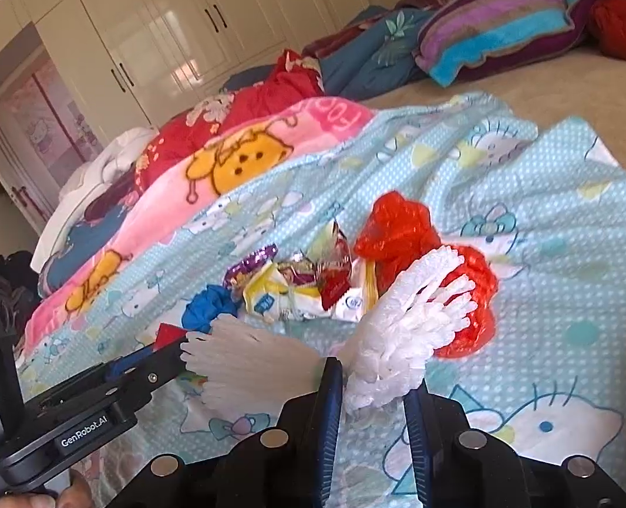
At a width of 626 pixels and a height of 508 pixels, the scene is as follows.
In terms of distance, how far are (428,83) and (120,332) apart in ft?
2.521

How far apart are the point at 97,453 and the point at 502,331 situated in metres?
0.397

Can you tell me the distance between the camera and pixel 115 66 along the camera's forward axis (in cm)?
209.4

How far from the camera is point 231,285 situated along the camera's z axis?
32.9 centimetres

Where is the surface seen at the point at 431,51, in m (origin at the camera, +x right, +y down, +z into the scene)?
(0.218, -0.409, 0.609)

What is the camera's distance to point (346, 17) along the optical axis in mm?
2510

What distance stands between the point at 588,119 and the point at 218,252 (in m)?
0.521

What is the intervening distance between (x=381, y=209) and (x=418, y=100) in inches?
18.73

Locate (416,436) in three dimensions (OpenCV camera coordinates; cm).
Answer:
(2.5, 4.7, 8.1)

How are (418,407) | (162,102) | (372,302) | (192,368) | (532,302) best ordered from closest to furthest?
(418,407) → (192,368) → (532,302) → (372,302) → (162,102)

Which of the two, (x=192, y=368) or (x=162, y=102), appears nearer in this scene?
(x=192, y=368)

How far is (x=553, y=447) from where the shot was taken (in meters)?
0.129

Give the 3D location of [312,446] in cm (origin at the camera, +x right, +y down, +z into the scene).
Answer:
(-0.1, 4.5, 7.7)

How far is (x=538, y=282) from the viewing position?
0.652 ft

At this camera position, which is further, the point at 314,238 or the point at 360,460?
the point at 314,238

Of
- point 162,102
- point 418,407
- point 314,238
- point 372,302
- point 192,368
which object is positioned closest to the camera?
point 418,407

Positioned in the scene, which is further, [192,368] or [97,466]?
[97,466]

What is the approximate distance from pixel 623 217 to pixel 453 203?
15.4cm

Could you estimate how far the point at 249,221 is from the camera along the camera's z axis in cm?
50.8

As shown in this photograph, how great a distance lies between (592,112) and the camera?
0.338 m

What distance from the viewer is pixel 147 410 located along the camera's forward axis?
1.006 ft

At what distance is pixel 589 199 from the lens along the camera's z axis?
21.6 centimetres

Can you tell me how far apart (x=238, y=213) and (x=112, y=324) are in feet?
0.853
